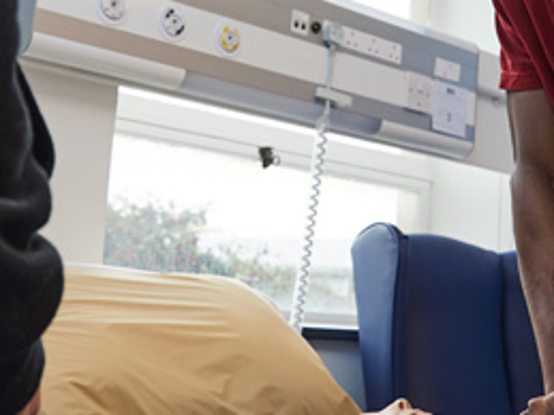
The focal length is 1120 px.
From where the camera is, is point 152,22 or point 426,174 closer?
point 152,22

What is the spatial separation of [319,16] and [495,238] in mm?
1051

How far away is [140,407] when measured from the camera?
1.79m

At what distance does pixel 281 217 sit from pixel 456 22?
942mm

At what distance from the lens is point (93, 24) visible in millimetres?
2096

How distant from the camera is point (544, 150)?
161cm

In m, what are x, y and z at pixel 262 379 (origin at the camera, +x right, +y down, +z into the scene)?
(-0.02, 0.30, 1.94)

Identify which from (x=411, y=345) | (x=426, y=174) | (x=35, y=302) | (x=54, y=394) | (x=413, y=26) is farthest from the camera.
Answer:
(x=426, y=174)

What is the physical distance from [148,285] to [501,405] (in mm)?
765

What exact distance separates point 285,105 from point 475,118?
0.69 meters

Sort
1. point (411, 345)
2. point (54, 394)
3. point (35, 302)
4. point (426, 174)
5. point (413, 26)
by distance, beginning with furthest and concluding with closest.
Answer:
point (426, 174), point (413, 26), point (411, 345), point (54, 394), point (35, 302)

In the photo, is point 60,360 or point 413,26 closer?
point 60,360

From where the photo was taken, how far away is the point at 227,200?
9.61 feet

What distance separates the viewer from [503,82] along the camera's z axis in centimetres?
166

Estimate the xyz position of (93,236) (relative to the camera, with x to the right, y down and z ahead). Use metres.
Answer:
(-0.36, 0.06, 2.21)

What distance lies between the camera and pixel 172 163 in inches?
110

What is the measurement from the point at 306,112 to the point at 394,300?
0.65 m

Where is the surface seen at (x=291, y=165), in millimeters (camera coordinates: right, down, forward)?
(42, -112, 3011)

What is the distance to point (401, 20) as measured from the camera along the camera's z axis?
278 cm

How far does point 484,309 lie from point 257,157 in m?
0.90

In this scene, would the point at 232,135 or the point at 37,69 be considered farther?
the point at 232,135

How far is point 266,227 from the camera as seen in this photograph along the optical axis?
300 centimetres

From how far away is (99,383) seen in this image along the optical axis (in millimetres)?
1755
